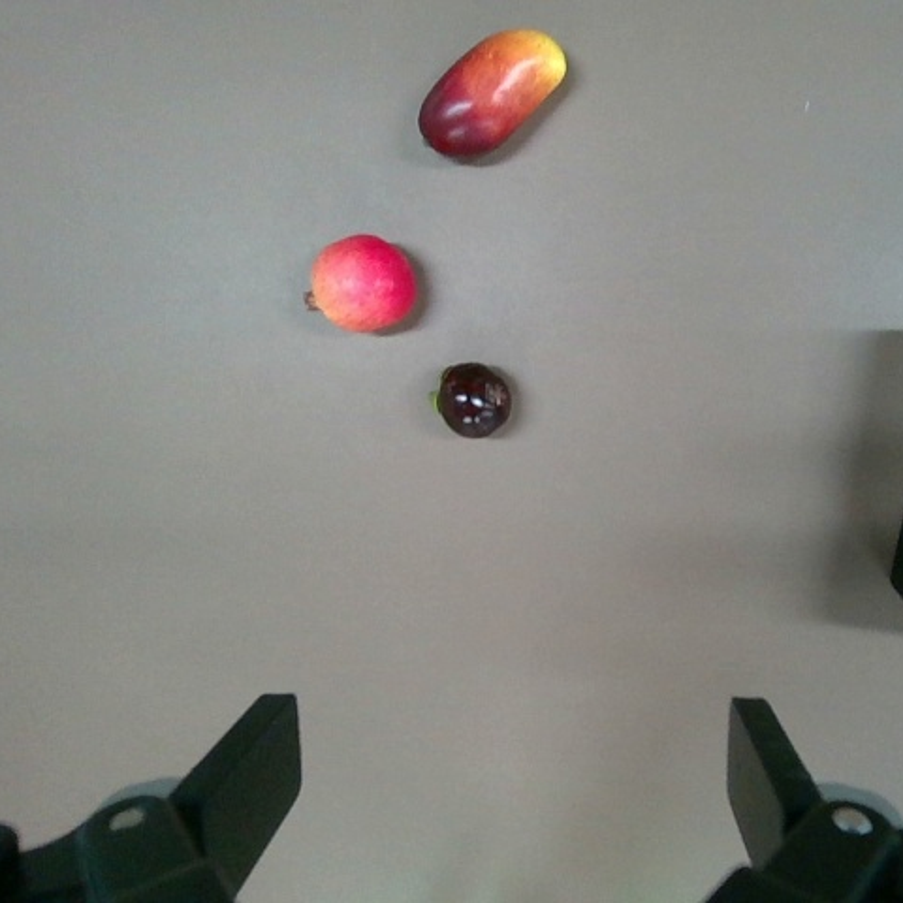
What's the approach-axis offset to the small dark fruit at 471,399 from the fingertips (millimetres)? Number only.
416

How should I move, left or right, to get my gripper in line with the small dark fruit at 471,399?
left

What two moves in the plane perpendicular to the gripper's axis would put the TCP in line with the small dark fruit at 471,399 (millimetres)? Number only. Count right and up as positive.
-59, 73

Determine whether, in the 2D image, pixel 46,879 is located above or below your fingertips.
below

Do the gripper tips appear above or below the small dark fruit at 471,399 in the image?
below

